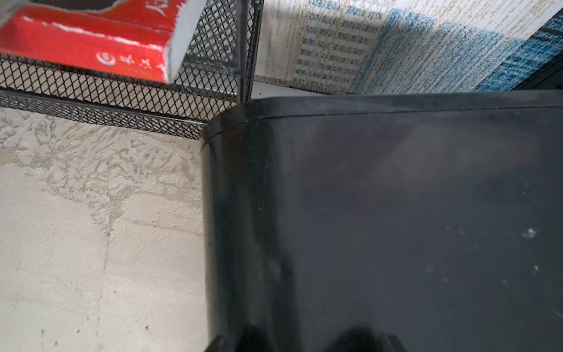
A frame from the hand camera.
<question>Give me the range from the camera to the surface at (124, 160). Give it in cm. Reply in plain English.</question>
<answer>Its depth is about 27.6cm.</answer>
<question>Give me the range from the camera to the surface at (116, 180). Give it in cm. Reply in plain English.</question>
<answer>Its depth is about 27.1cm.</answer>
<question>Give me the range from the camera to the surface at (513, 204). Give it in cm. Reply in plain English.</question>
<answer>Its depth is about 11.4cm.</answer>
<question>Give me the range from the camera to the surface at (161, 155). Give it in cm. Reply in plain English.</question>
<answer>Its depth is about 28.0cm.</answer>
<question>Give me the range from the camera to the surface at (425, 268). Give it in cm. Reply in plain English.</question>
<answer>Its depth is about 9.9cm.</answer>
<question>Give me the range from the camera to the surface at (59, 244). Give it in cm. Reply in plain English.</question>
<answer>Its depth is about 25.4cm.</answer>
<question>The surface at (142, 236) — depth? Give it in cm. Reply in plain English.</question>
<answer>Approximately 26.1cm.</answer>
